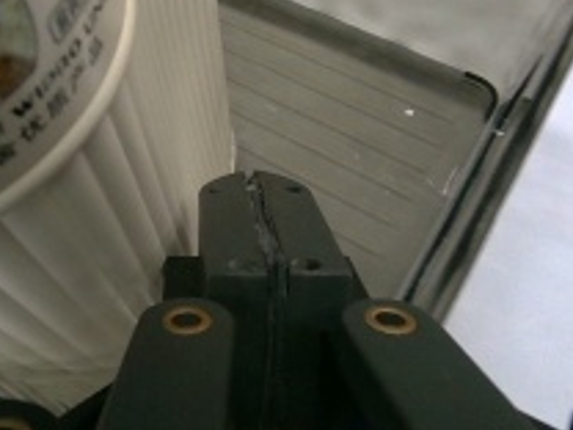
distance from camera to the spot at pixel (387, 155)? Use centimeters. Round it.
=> 19 centimeters
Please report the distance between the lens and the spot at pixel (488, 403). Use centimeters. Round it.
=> 6 centimeters
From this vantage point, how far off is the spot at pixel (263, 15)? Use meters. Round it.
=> 0.21 meters
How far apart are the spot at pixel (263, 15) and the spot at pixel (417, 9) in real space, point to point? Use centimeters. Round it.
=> 5 centimeters
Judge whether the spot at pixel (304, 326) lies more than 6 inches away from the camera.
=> no
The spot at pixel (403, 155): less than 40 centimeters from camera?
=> yes
